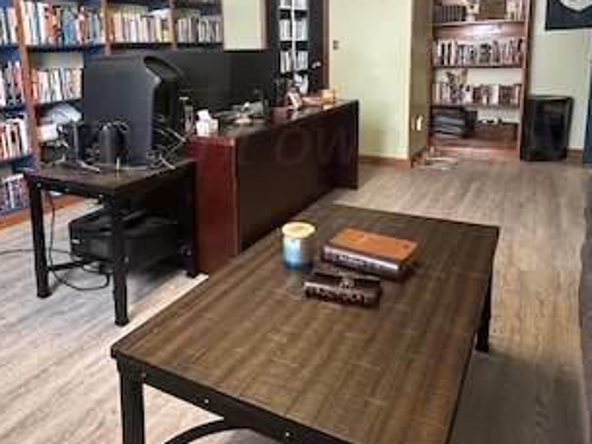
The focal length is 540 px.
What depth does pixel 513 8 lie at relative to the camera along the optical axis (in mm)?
4538

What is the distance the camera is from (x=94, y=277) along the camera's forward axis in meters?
2.49

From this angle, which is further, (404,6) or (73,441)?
(404,6)

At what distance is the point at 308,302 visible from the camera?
142 cm

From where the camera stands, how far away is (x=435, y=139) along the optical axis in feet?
16.5

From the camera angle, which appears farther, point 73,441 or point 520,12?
point 520,12

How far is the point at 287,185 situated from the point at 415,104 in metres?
2.03

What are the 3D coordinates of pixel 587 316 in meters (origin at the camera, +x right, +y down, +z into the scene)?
(0.77, 0.24, 1.58)

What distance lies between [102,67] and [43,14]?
1.24 metres

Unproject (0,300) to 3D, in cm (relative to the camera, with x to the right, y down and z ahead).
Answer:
(-127, 33, 226)

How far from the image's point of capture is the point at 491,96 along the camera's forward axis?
15.6 ft

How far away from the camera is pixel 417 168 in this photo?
4490mm

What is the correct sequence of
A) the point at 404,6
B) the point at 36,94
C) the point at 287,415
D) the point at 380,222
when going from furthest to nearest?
the point at 404,6 > the point at 36,94 > the point at 380,222 > the point at 287,415

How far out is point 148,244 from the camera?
232 centimetres

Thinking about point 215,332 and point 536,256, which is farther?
point 536,256

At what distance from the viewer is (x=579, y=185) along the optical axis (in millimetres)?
3947

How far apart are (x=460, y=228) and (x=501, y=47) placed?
3.30 m

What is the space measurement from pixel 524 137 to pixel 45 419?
419cm

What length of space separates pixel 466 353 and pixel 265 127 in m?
1.65

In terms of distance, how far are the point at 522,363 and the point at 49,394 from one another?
5.13 feet

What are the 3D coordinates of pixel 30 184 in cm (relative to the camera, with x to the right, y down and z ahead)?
(-110, -16, 211)

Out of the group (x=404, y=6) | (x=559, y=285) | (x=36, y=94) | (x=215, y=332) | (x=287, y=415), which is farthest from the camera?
(x=404, y=6)

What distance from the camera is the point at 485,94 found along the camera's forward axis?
4757mm
